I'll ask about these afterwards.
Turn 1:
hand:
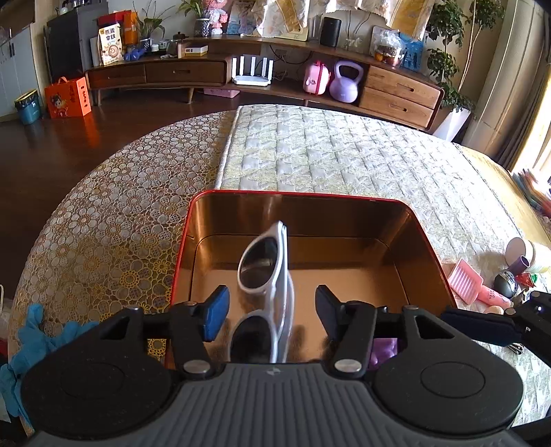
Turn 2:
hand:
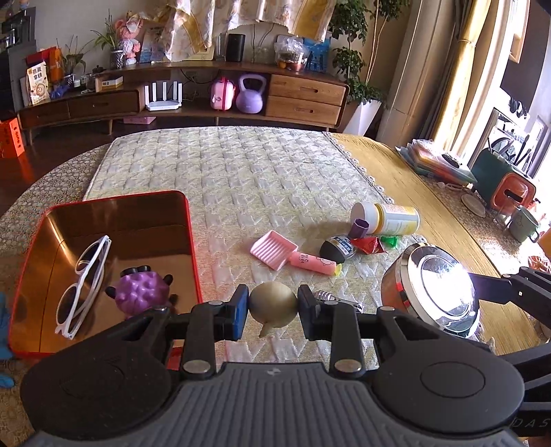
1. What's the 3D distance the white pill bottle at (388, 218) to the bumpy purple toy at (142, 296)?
31.7 cm
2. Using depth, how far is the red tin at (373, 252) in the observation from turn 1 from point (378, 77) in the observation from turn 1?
146.8 cm
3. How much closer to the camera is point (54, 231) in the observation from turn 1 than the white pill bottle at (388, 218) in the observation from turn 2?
11.8 cm
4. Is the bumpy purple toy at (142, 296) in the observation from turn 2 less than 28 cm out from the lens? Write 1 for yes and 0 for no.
1
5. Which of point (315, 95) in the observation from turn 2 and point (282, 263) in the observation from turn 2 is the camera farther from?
point (315, 95) in the observation from turn 2
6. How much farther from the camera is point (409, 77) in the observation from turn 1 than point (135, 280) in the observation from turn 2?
100.3 cm
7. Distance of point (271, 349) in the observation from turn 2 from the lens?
22.5 cm
